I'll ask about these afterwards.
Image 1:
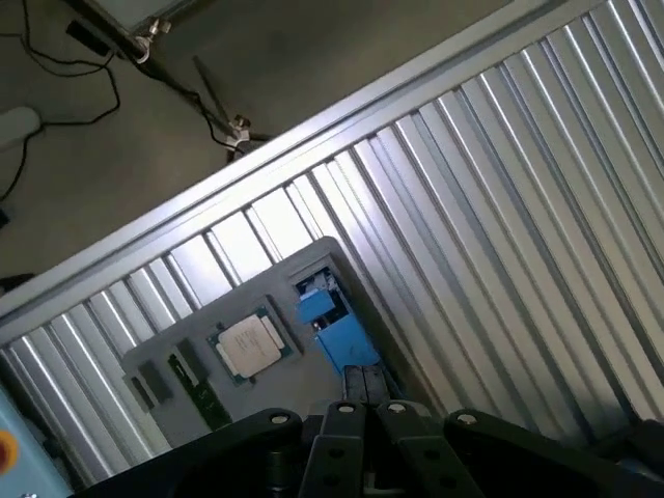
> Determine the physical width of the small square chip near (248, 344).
1.9 inches
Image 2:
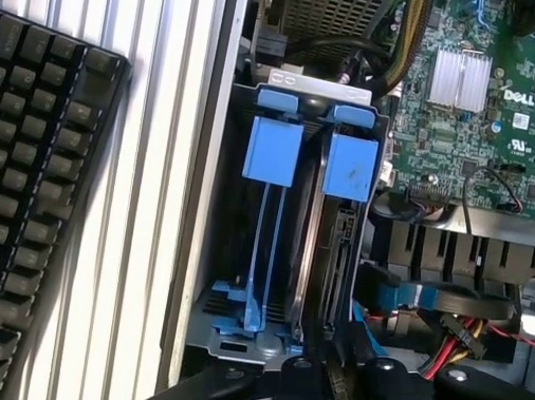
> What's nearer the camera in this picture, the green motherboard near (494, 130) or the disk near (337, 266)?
The disk
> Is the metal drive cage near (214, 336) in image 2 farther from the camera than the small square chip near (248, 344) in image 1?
No
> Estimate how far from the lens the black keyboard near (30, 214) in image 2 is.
11.3 inches
